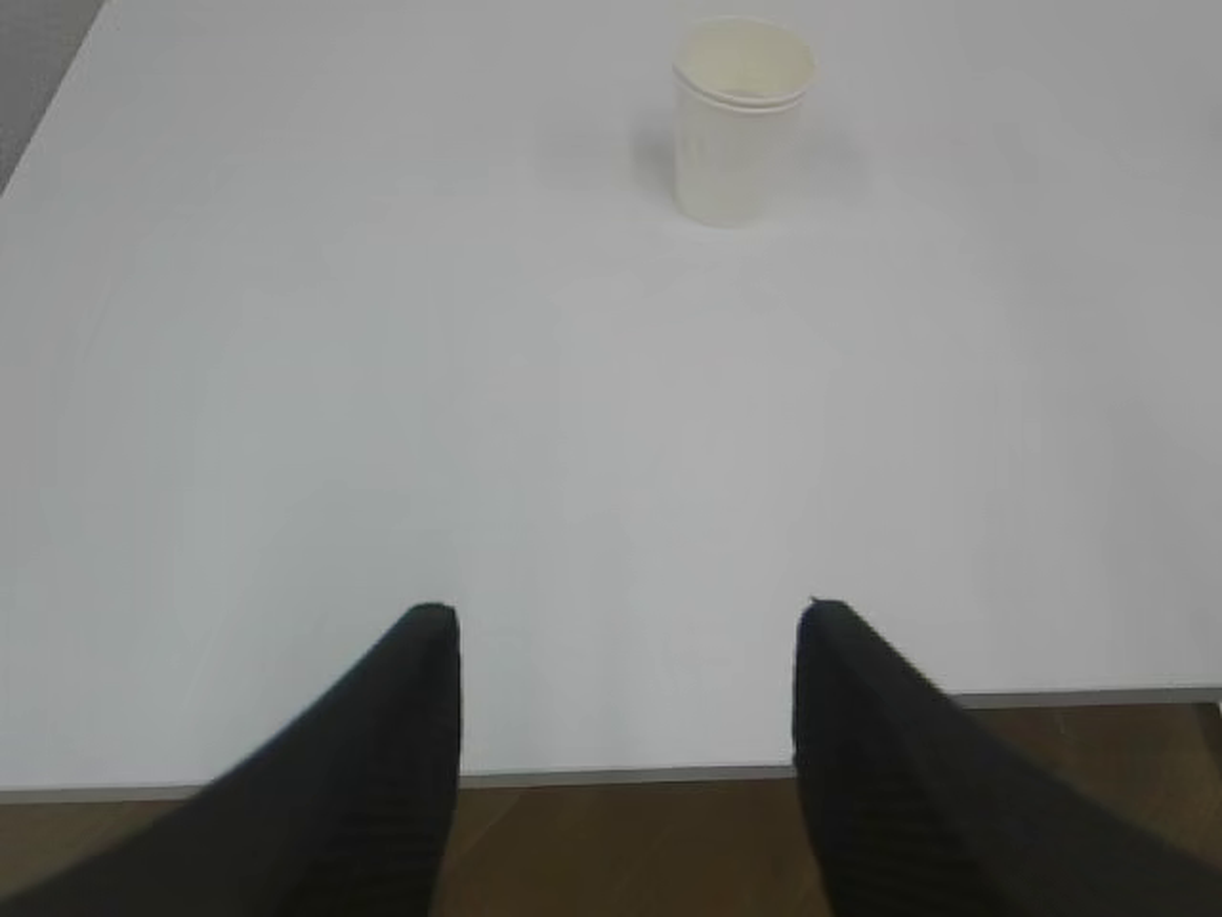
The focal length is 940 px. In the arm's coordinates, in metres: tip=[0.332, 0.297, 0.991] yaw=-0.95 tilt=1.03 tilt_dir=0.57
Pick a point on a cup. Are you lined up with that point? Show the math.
Cup: at (741, 117)
Where the gripper would land if lowered vertically: below the picture
Error right in the picture: about 0.069 m
Error up in the picture: about 0.348 m
Picture right, in the arm's axes = (cos(yaw), sin(yaw)) = (cos(-0.95), sin(-0.95)) = (0.582, -0.813)
Picture up, in the arm's axes = (-sin(yaw), cos(yaw)) = (0.813, 0.582)
Move = error right * picture right + error up * picture up = 0.069 * (0.582, -0.813) + 0.348 * (0.813, 0.582) = (0.323, 0.146) m
Target = tip + move = (0.332, 0.297) + (0.323, 0.146) = (0.655, 0.443) m
Length of the move = sqrt(0.323^2 + 0.146^2) = 0.354 m
Lined up (within 0.02 m)? 0.354 >= 0.02, so no
